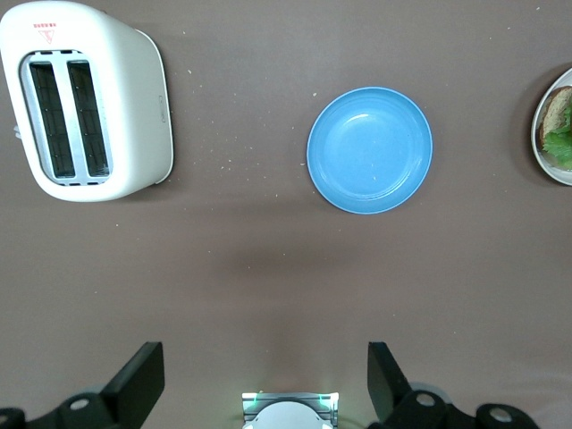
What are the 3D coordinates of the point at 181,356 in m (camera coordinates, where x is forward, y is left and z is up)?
(0.676, 0.211, -0.271)

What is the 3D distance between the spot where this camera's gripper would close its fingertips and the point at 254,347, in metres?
0.544

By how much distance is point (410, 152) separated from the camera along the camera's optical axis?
1.835 feet

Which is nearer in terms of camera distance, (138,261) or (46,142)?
(46,142)

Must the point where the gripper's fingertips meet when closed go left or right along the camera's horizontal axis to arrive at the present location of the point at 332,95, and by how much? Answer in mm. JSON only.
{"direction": "right", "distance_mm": 77}

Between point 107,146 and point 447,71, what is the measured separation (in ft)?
1.634

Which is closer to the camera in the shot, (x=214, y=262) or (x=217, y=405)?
(x=214, y=262)

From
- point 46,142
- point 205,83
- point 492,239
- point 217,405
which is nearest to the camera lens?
point 46,142

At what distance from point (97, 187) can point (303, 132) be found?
0.308 m

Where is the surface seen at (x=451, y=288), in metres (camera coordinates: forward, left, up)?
(0.637, -0.300, -0.129)

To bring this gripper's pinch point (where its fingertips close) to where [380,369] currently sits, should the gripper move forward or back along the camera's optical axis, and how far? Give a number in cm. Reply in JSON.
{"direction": "back", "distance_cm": 3.8}

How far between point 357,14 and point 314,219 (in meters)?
0.323

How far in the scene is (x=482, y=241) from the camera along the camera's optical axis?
0.612 meters

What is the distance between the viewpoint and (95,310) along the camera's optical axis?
2.125 ft

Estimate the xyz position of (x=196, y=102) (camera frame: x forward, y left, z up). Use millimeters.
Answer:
(545, 147, 183)

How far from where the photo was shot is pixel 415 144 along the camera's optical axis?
1.817 ft

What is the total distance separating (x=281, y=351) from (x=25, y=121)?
0.547 metres

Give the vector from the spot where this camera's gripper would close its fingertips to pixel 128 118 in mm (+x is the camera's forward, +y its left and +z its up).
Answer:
(242, 180, 180)

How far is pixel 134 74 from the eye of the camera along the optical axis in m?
0.421

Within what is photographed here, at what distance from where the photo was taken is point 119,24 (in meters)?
0.416

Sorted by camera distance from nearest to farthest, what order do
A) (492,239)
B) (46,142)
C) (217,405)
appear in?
(46,142) → (492,239) → (217,405)

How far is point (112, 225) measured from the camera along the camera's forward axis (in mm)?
601

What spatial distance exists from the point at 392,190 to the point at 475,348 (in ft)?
1.215

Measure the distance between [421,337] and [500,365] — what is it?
0.590 feet

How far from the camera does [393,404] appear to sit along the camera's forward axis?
0.373 feet

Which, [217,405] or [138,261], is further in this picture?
[217,405]

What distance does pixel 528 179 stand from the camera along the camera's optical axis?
22.86 inches
